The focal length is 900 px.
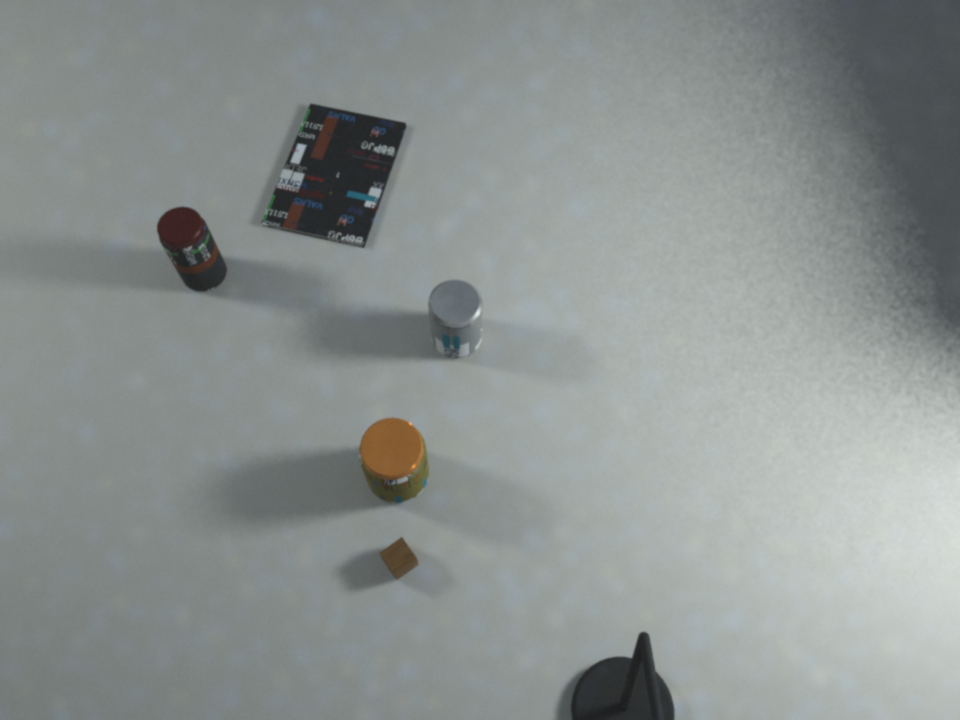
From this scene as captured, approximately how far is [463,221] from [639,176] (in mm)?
295

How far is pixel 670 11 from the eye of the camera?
1.600m

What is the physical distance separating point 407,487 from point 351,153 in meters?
0.583

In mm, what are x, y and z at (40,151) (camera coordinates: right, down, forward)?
(-710, -337, 1461)

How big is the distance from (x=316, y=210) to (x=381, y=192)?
10.5 cm

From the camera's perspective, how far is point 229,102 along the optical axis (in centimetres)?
150.7

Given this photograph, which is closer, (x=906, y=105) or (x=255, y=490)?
(x=255, y=490)

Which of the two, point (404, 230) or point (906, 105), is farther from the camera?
point (906, 105)

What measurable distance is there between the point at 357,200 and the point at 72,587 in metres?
0.684

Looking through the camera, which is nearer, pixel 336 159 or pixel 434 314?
pixel 434 314

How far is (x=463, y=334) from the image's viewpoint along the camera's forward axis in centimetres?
124.1

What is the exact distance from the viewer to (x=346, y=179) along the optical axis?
143.1 cm

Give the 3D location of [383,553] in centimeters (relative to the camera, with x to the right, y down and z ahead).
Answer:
(-12.4, 24.8, 116.0)

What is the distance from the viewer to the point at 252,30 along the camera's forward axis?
5.160ft

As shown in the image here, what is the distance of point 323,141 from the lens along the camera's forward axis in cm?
146.1

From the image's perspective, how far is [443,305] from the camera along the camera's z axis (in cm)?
122.6

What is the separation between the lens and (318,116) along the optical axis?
1482 millimetres

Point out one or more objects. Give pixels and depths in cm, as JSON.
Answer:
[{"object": "book", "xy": [335, 175], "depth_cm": 143.4}, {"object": "cube", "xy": [399, 558], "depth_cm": 115.7}]
